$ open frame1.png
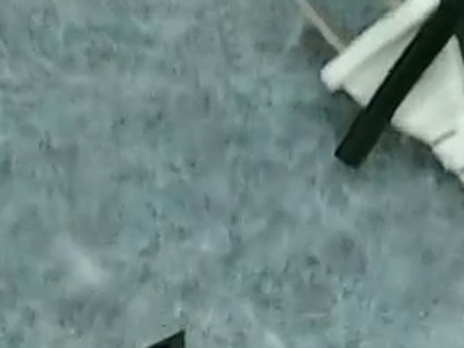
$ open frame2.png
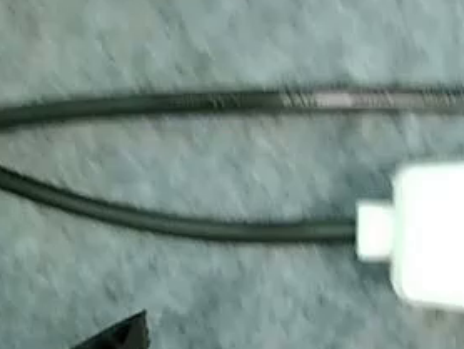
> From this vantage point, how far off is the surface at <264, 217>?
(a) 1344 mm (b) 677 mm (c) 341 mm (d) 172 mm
(d) 172 mm
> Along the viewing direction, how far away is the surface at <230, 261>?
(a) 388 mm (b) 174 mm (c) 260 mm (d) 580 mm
(b) 174 mm
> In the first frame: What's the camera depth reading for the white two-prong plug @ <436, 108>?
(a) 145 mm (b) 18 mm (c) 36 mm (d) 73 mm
(a) 145 mm
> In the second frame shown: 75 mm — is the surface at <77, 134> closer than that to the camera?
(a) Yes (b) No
(b) No
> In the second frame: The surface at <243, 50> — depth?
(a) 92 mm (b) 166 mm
(b) 166 mm
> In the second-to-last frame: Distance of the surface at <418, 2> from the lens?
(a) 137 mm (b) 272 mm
(a) 137 mm
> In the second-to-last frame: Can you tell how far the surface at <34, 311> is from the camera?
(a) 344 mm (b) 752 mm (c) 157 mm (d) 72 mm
(c) 157 mm
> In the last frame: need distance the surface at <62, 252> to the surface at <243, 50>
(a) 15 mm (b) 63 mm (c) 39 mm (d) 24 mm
(b) 63 mm
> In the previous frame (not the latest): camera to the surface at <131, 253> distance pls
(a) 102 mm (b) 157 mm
(b) 157 mm
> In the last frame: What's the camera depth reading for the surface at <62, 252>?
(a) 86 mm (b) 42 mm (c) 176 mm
(c) 176 mm
